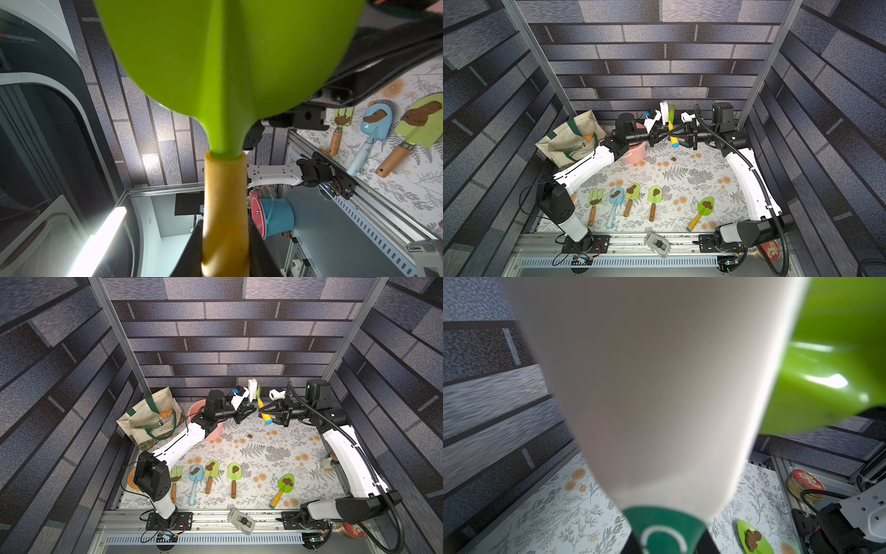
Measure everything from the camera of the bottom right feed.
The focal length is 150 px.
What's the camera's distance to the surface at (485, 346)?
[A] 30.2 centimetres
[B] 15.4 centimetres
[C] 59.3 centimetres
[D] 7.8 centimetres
A
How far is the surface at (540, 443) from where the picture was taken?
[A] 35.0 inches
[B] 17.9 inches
B
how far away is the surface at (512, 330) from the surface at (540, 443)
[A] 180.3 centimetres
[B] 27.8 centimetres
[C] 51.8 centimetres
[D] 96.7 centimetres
B
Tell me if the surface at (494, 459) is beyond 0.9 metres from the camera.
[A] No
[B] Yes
A
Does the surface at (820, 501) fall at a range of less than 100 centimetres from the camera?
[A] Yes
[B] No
A
